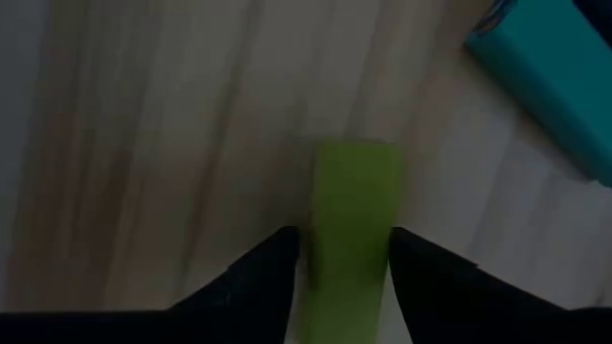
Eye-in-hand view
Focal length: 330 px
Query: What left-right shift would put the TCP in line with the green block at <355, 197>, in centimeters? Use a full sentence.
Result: Centering the tool tip on the green block at <355, 197> calls for a sideways translation of 0.2 cm to the right.
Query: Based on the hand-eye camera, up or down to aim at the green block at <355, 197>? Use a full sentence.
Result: As shown by the wrist cam, the gripper reaches the green block at <355, 197> in aim by moving up.
